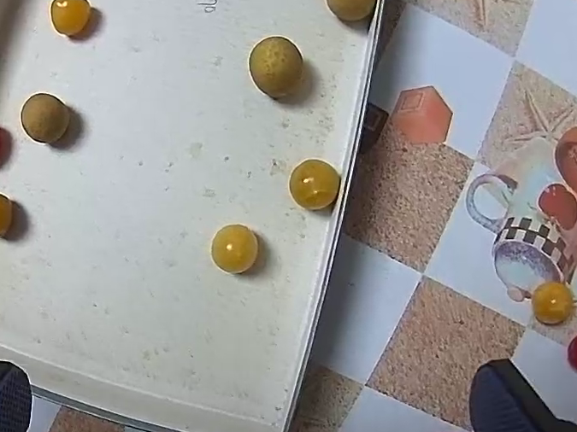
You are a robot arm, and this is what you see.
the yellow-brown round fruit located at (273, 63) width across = 1.0 in
